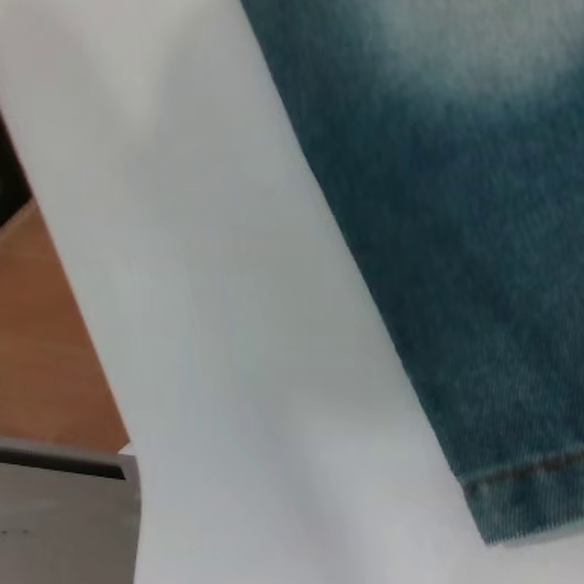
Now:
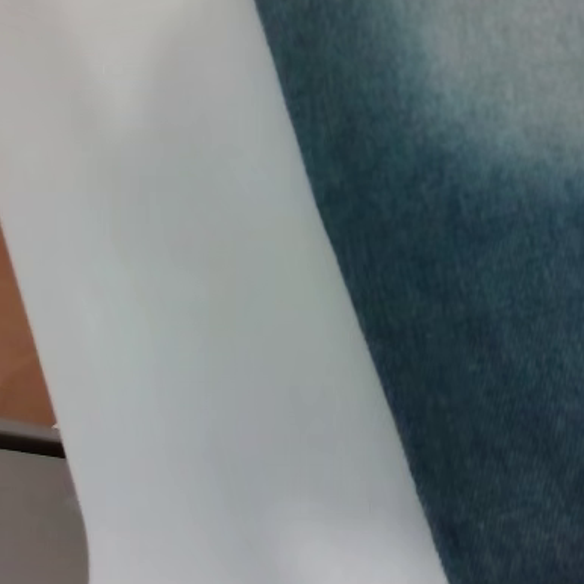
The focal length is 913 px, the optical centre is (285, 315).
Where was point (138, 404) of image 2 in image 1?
[172, 344]
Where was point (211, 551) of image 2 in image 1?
[242, 451]
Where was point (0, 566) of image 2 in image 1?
[66, 572]
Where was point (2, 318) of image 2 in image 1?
[49, 378]
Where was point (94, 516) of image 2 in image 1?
[143, 441]
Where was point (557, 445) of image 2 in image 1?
[514, 311]
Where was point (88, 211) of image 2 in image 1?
[117, 194]
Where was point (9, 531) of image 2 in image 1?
[72, 542]
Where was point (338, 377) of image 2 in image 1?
[334, 291]
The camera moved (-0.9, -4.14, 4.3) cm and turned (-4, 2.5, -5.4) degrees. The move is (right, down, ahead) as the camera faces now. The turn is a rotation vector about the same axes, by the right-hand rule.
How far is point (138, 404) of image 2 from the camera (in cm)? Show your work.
Match in image 1: (172, 344)
Lens distortion: small
Corrected for the turn = (172, 344) rotated by (4, -2.5, 5.4) degrees = (132, 268)
Disparity in y = 268 - 404 = -136 px
Pixels from centre = 268 - 315 = -47 px
Depth = (focal length * move down - pixels from centre * move ahead) / disparity = (913 * (-4.14) - (-47) * 4.3) / (-136) = (-3779.82 - (-202.1)) / (-136) = -3577.72 / (-136) = 26.3 cm
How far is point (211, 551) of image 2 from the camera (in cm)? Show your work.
Match in image 1: (242, 451)
Lens distortion: small
Corrected for the turn = (242, 451) rotated by (4, -2.5, 5.4) degrees = (193, 380)
Disparity in y = 380 - 551 = -171 px
Pixels from centre = 380 - 315 = 65 px
Depth = (focal length * move down - pixels from centre * move ahead) / disparity = (913 * (-4.14) - 65 * 4.3) / (-171) = (-3779.82 - 279.5) / (-171) = -4059.32 / (-171) = 23.7 cm
